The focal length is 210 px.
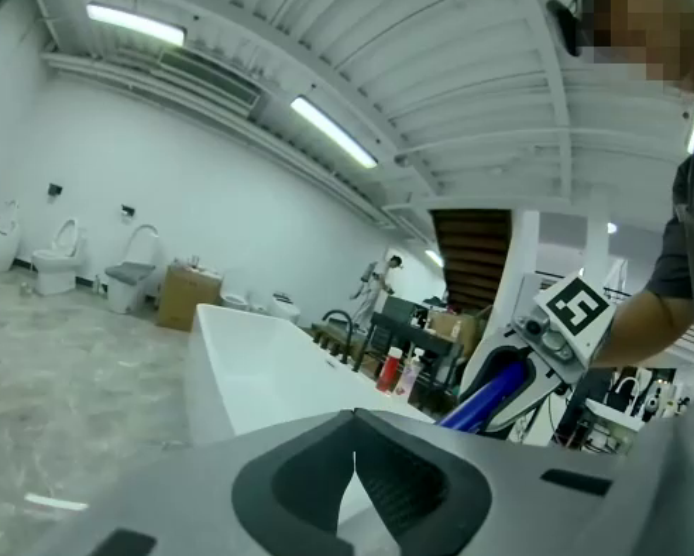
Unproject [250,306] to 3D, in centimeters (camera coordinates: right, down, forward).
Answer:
(-124.8, 35.7, 257.5)

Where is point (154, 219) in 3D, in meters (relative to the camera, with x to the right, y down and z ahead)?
(-2.416, -0.810, 2.121)

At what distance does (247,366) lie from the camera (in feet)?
4.614

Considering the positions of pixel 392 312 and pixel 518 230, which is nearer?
pixel 518 230

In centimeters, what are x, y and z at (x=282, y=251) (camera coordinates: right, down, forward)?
(-101.8, -42.7, 331.2)

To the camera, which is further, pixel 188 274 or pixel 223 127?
pixel 223 127

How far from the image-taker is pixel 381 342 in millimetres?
2892

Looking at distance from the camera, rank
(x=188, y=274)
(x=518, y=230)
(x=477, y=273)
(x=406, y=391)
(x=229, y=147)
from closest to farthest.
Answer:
(x=406, y=391)
(x=188, y=274)
(x=518, y=230)
(x=229, y=147)
(x=477, y=273)

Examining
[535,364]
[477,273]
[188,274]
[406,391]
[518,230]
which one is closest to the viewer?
[535,364]

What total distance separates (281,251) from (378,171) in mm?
1943

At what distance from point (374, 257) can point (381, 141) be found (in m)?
2.476

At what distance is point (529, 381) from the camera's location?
0.167m

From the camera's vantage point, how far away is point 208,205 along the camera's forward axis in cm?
253.1

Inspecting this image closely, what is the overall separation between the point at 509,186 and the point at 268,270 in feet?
11.277

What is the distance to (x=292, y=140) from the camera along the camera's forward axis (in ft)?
9.623

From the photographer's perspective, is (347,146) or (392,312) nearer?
(347,146)

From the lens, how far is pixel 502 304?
6.565ft

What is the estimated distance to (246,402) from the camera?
1111 millimetres

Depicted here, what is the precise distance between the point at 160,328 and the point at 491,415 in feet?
8.485

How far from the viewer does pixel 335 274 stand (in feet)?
13.131

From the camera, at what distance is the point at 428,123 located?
74.69 inches

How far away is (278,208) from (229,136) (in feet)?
4.118

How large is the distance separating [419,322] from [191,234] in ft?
10.336
